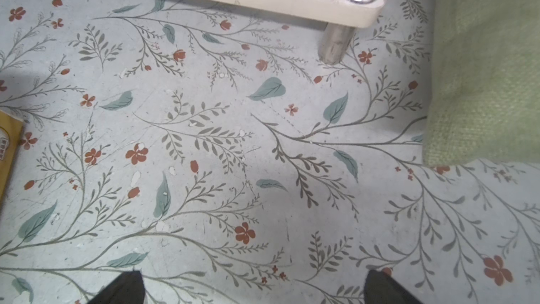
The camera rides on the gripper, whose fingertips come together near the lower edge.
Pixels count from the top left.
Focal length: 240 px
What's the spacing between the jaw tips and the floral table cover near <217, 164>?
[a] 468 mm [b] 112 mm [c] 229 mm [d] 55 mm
b
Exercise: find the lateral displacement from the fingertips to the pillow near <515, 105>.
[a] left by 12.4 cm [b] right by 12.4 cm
b
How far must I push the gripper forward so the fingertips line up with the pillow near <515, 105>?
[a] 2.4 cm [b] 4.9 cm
b
